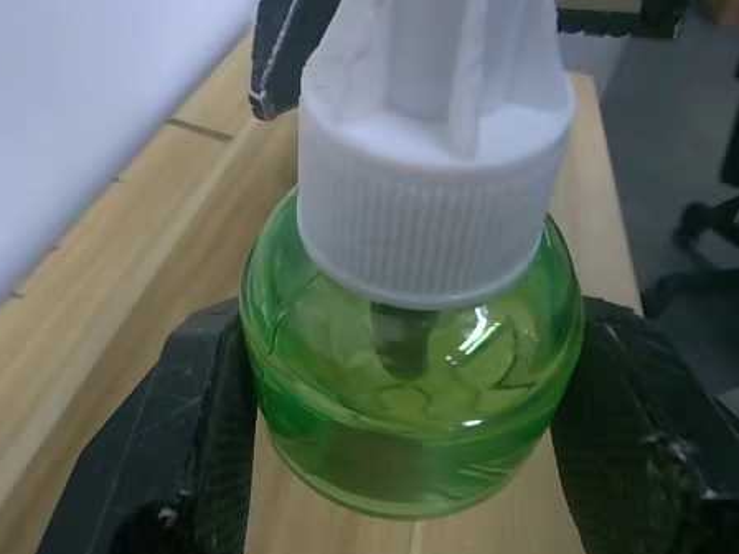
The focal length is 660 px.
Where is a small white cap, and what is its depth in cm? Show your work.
Position in the image: (436, 106)
Opposite edges: (302, 88), (569, 88)
Size in the image = 569 − 302 = 267 px
Actual size ≈ 2.4 cm
Depth = focal length × actual size / size in the image = 660 × 2.4 / 267 = 5.9 cm
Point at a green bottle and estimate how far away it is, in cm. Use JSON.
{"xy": [411, 295], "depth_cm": 6.2}
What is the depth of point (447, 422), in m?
0.069
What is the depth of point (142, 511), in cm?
5.7
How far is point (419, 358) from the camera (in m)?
0.066
